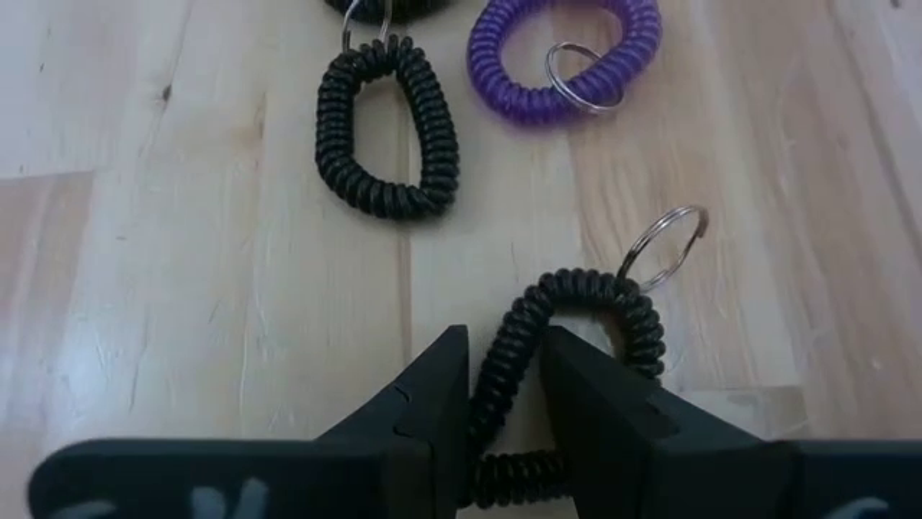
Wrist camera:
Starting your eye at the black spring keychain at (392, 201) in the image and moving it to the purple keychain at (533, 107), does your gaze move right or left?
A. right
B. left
A. right

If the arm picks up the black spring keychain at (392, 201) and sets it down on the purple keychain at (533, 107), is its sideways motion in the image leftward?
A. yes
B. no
B. no

